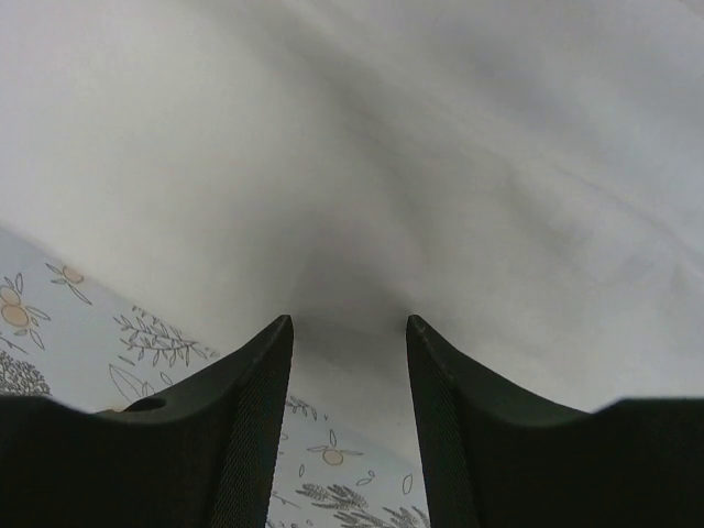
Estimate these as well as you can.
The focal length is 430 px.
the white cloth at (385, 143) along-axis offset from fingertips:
0.030 m
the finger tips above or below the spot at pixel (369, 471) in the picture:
above
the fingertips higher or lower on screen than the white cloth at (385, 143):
lower
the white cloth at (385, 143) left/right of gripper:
right
